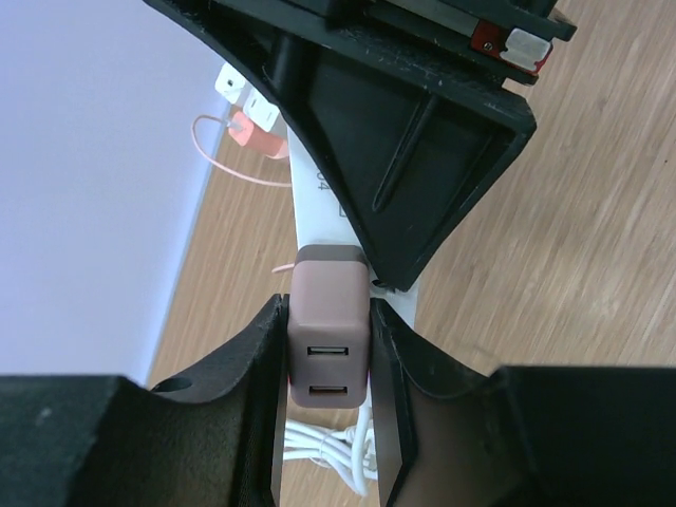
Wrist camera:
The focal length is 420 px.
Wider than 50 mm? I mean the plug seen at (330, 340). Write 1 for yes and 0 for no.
0
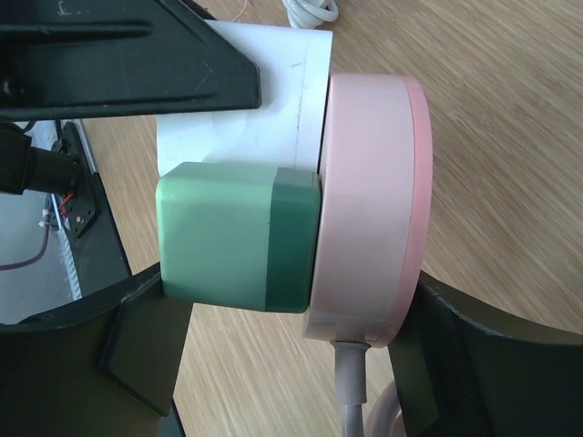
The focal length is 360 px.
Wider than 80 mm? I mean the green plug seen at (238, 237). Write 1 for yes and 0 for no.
0
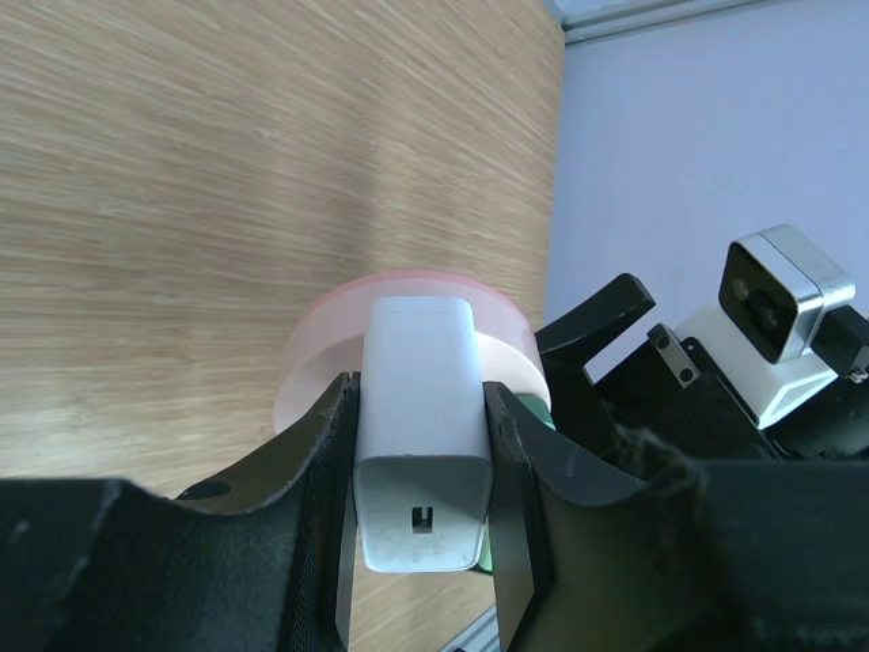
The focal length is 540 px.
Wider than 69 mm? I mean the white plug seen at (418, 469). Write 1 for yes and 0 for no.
0
